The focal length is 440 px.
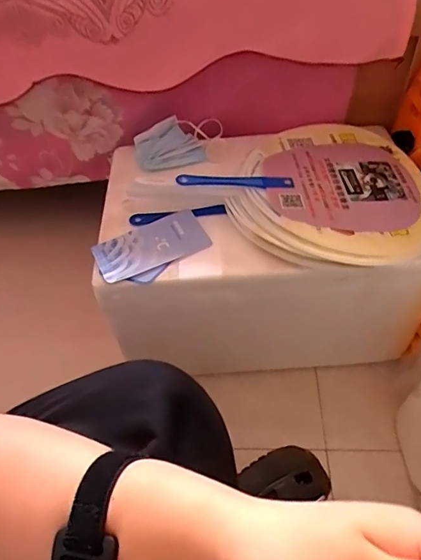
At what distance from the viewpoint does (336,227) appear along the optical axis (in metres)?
0.46

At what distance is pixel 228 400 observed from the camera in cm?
59.9

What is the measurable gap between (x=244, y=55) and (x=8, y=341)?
0.82 meters

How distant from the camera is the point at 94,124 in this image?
2.008 ft

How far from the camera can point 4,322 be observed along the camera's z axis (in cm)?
100.1

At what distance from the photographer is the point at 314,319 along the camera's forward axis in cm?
53.6

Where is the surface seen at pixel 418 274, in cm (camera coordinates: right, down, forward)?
(21.1, -0.5, 45.3)

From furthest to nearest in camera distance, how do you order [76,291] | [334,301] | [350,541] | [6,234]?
[76,291] → [6,234] → [334,301] → [350,541]

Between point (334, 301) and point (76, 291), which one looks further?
point (76, 291)

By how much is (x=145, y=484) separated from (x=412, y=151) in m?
0.50

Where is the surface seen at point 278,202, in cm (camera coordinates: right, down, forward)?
(7.3, -8.3, 47.6)

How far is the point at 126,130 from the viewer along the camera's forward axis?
0.61 metres

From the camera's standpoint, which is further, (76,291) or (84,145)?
(76,291)

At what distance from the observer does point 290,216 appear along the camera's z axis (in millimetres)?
463

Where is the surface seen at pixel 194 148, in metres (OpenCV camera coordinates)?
(-0.021, -0.171, 0.577)

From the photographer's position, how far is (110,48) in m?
0.56

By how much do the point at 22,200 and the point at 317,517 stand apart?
718 mm

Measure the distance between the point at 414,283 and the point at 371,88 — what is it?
0.26 metres

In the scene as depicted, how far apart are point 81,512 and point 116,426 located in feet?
0.30

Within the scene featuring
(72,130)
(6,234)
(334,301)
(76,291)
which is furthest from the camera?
(76,291)

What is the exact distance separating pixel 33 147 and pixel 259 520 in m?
0.62

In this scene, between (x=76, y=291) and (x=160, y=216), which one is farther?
(x=76, y=291)

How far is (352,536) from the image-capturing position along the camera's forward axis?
0.555 feet
